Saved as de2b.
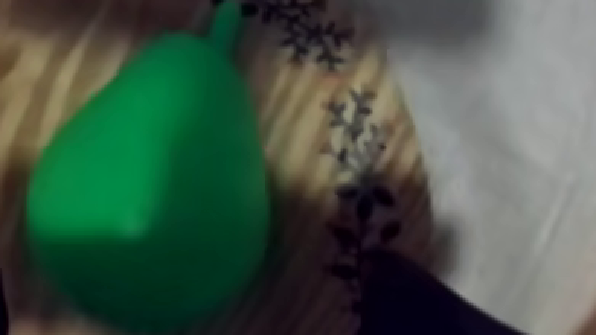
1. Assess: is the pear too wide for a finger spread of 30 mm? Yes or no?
Yes.
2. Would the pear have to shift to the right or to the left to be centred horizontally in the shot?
right
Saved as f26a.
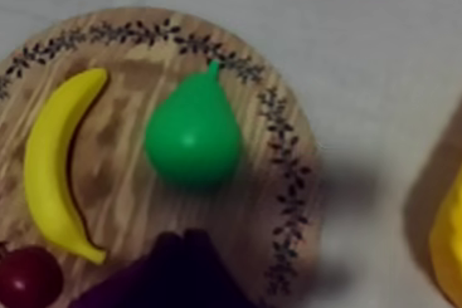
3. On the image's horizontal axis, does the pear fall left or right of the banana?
right
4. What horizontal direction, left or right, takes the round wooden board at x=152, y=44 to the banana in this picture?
left
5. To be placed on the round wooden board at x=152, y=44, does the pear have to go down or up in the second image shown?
up
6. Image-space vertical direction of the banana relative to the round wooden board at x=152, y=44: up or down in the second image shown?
down
